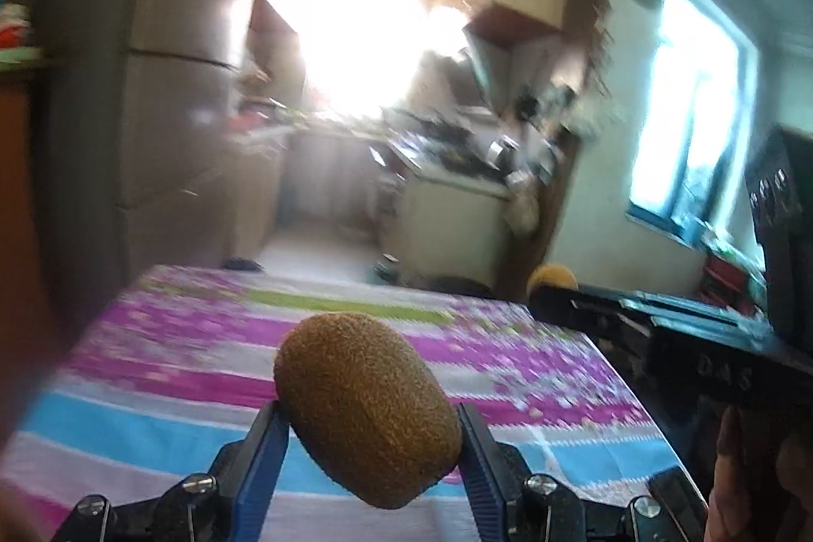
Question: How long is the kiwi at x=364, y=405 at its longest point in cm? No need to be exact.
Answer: approx. 6 centimeters

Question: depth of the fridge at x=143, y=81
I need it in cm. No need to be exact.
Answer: approx. 61 centimeters

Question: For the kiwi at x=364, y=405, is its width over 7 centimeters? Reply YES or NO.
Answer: NO

